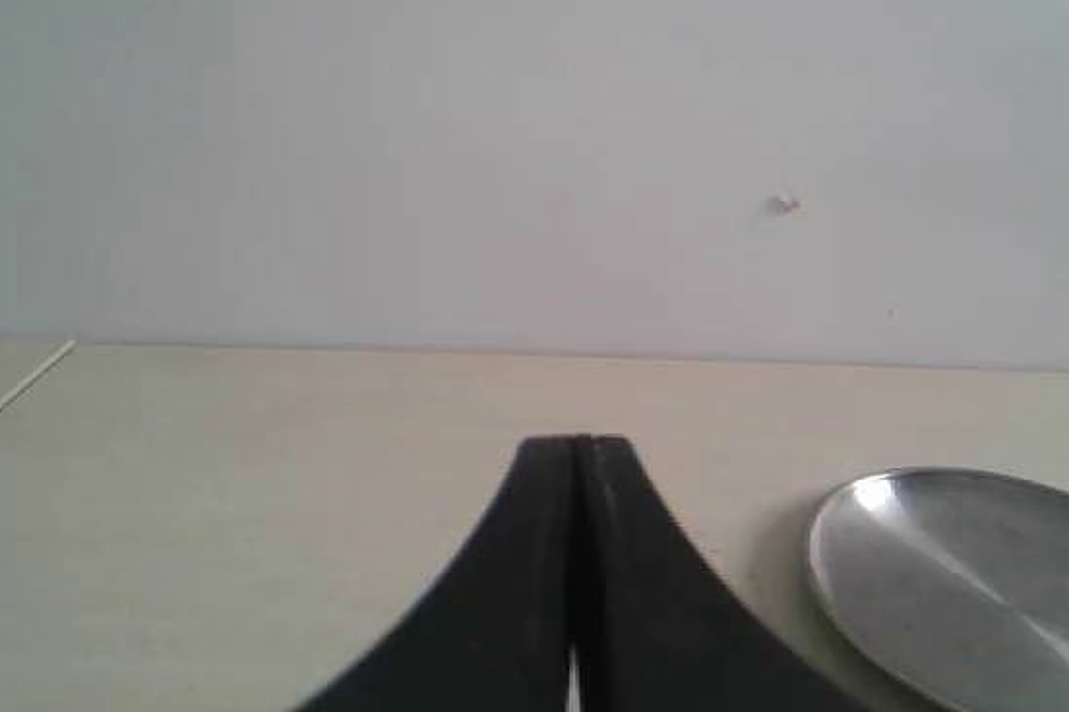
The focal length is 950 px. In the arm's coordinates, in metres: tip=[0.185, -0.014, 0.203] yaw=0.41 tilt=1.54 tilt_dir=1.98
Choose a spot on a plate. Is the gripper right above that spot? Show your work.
Plate: at (1011, 602)
Where the gripper would land: below the image
Error right in the image ≈ 0.214 m
Error up in the image ≈ 0.264 m
Image right, in the arm's axes = (cos(yaw), sin(yaw)) = (cos(0.41), sin(0.41)) = (0.917, 0.399)
Image up, in the arm's axes = (-sin(yaw), cos(yaw)) = (-0.399, 0.917)
Move = error right × image right + error up × image up = 0.214 × (0.917, 0.399) + 0.264 × (-0.399, 0.917) = (0.091, 0.327) m
Goal = tip + move = (0.185, -0.014) + (0.091, 0.327) = (0.276, 0.313) m
Distance to move = √(0.091² + 0.327²) = 0.339 m
Lined up (within 0.02 m)? 0.339 ≥ 0.02, so no
